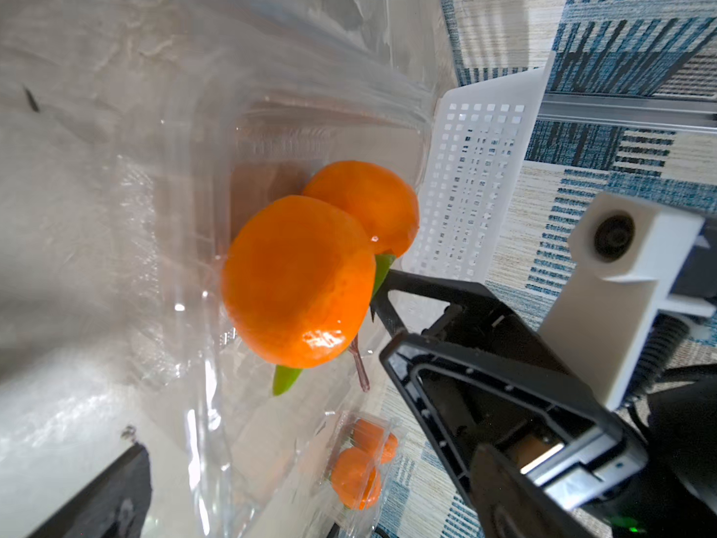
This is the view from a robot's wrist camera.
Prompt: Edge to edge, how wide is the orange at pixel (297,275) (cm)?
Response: About 5.4 centimeters.

